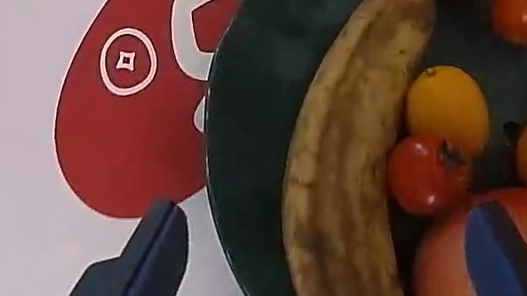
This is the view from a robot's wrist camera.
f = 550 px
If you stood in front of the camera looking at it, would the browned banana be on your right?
no
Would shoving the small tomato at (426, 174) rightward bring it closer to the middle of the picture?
no
